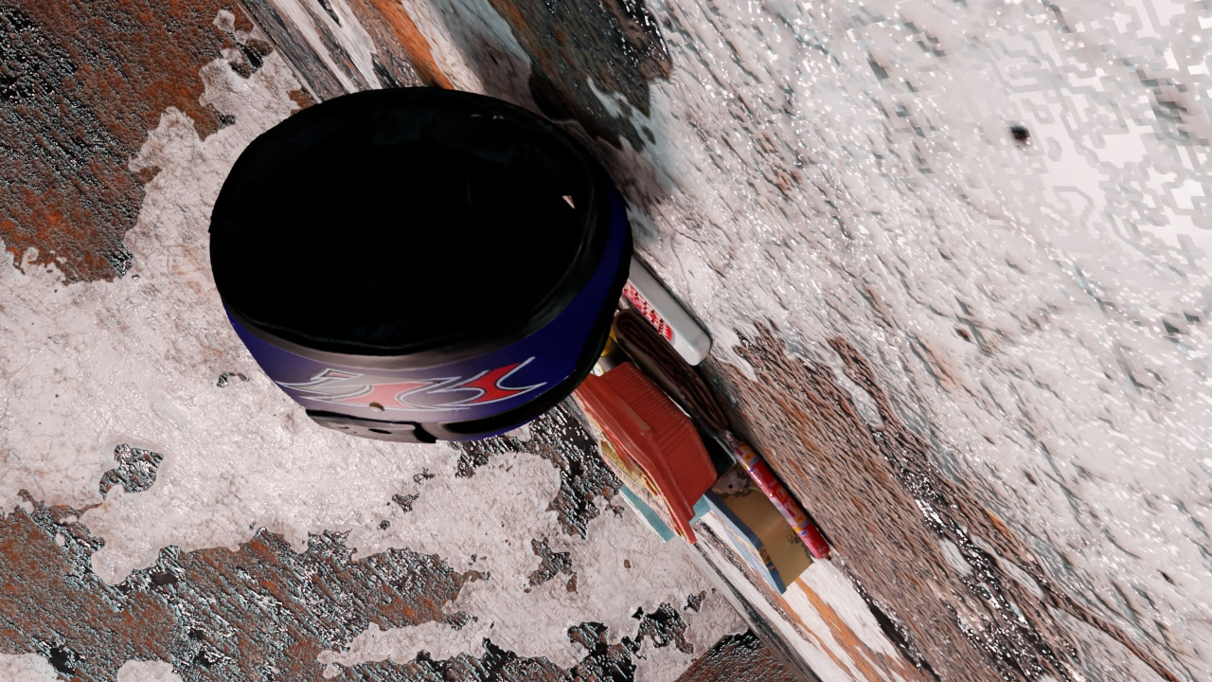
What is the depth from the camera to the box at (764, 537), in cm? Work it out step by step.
Edges: (714, 485), (802, 573)
Physical size parallel to the image plane ≈ 13.4 cm
Apparent size = √((802 - 714)² + (573 - 485)²) = 124 px
Focal length ≈ 870 px
Depth = focal length · physical size / apparent size = 870 · 13.4 / 124 = 94.0 cm
